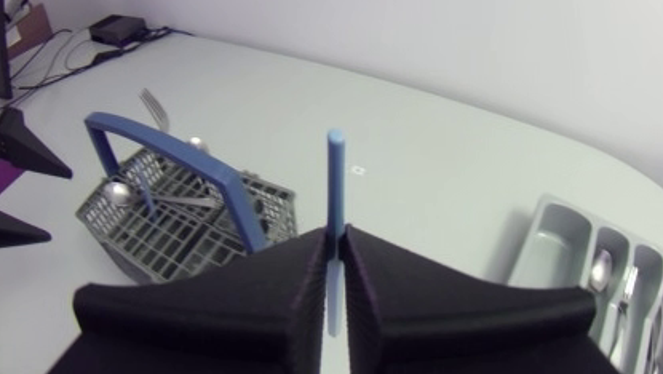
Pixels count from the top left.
Which lies at a shorter distance from the camera: the spot at pixel column 195, row 82 or the spot at pixel column 494, row 152?
the spot at pixel column 494, row 152

Would you say the spot at pixel column 294, row 35 lies more than 40 centimetres from where the camera is?
yes

Depth order question: does the spot at pixel column 392, row 69 come after the spot at pixel column 381, row 211 going away from the camera?
yes

